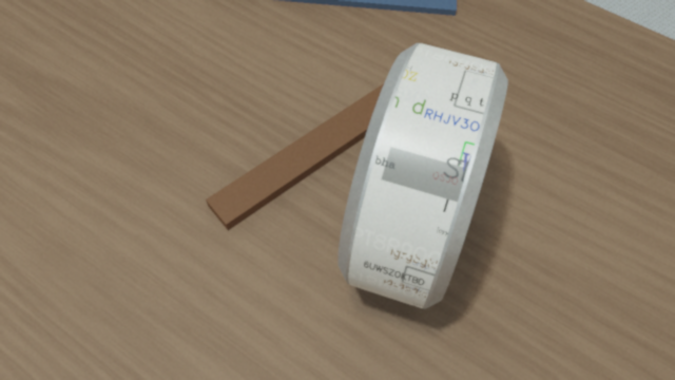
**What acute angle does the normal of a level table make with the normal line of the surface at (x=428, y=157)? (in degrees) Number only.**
26

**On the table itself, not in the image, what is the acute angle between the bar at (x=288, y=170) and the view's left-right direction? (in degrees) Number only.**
39

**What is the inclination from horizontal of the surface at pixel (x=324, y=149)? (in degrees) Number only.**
1

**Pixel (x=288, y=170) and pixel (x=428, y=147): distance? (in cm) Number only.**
10

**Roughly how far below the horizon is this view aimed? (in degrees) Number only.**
59

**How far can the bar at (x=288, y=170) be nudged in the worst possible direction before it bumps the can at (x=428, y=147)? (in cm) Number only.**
2

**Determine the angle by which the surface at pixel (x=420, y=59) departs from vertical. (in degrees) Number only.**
70

